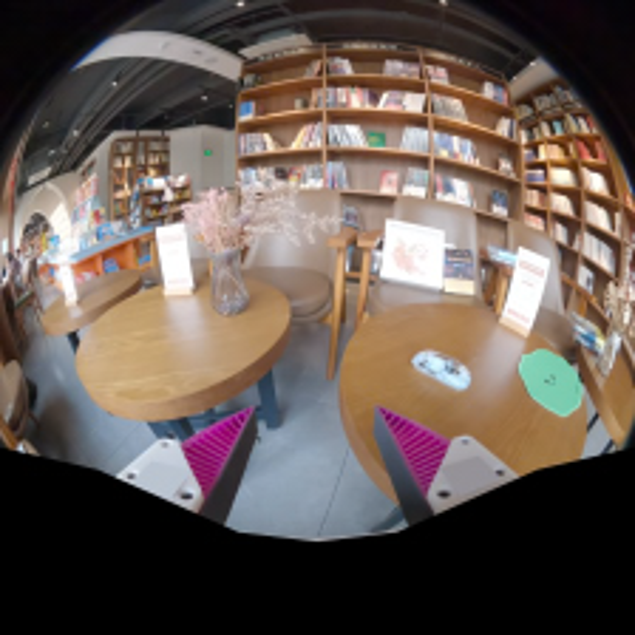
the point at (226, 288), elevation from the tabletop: 0.062 meters.
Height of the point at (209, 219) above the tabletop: 0.221 meters.
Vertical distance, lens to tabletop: 0.267 meters.
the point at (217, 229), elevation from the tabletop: 0.198 meters.
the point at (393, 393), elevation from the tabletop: 0.000 meters.
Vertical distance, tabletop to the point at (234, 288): 0.058 meters.
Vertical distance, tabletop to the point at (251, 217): 0.218 meters.
